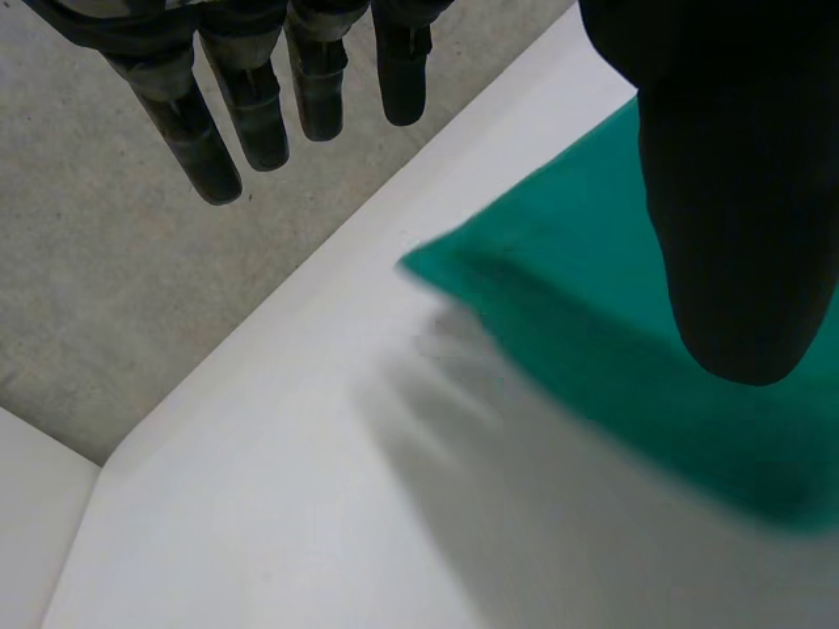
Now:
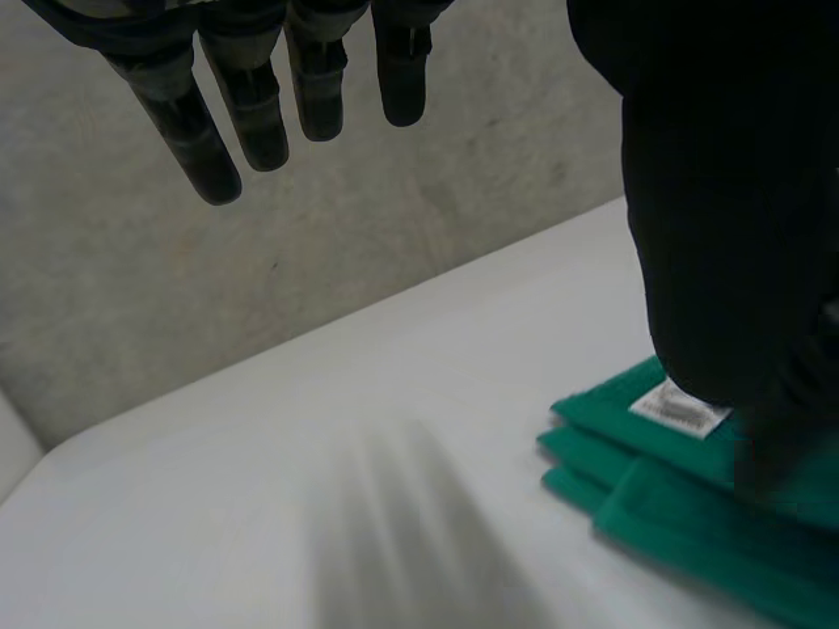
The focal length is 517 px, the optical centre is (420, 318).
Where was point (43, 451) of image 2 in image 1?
[99, 465]
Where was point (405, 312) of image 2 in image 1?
[405, 193]
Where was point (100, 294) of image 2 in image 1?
[84, 289]
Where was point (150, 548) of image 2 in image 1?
[246, 488]
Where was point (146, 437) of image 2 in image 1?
[193, 408]
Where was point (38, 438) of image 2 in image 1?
[87, 457]
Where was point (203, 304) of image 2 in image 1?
[195, 264]
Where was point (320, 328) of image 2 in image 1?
[323, 247]
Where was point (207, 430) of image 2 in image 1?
[253, 374]
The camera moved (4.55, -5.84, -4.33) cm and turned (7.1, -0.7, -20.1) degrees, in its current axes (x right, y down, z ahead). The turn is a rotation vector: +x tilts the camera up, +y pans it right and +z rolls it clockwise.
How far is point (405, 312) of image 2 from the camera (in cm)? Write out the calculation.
In image 1: (405, 193)
Lens distortion: small
With the camera's turn undone = (405, 193) rotated by (-7.1, 0.7, 20.1) degrees = (443, 261)
Disparity in y = 261 - 312 = -51 px
Pixels from centre = 261 - 318 = -57 px
Depth = (focal length * move down - pixels from centre * move ahead) / disparity = (517 * (-5.84) - (-57) * (-4.33)) / (-51) = (-3019.28 - 246.81) / (-51) = -3266.09 / (-51) = 64.0 cm
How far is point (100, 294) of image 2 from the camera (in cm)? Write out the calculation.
In image 1: (84, 289)
Lens distortion: small
With the camera's turn undone = (84, 289) rotated by (-7.1, 0.7, 20.1) degrees = (116, 241)
Disparity in y = 241 - 294 = -53 px
Pixels from centre = 241 - 318 = -77 px
Depth = (focal length * move down - pixels from centre * move ahead) / disparity = (517 * (-5.84) - (-77) * (-4.33)) / (-53) = (-3019.28 - 333.41) / (-53) = -3352.69 / (-53) = 63.3 cm
